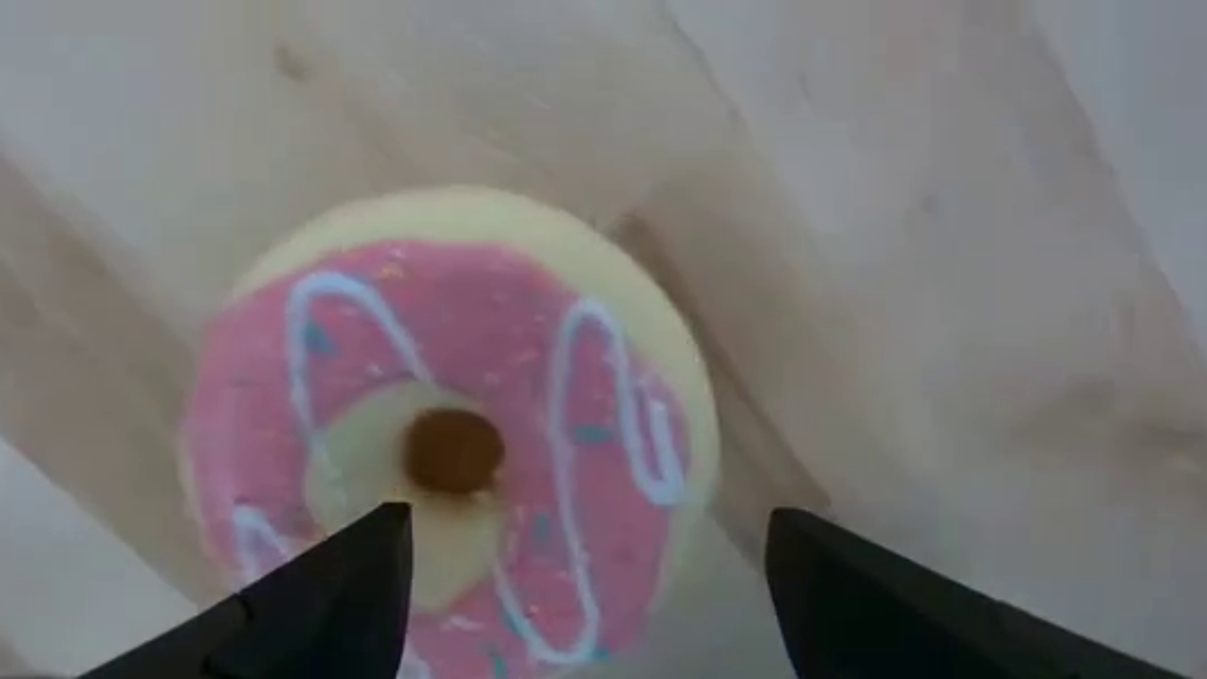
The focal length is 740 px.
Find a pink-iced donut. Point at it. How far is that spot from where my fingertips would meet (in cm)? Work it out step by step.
Where the fingertips would meet: pixel (595, 538), depth ≈ 10.9 cm
Pink-iced donut: pixel (404, 317), depth ≈ 9.4 cm
Forward = object depth − fingertip depth = 9.4 − 10.9 = -1.5 cm
Right of the fingertips ≈ -2.6 cm
Down from the fingertips ≈ -3.1 cm
Total distance = √(forward² + right² + down²) = √((-1.5)² + (-2.6)² + (-3.1)²) = 4.3 cm
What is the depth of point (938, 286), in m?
0.127
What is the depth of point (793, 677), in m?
0.156
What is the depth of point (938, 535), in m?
0.145
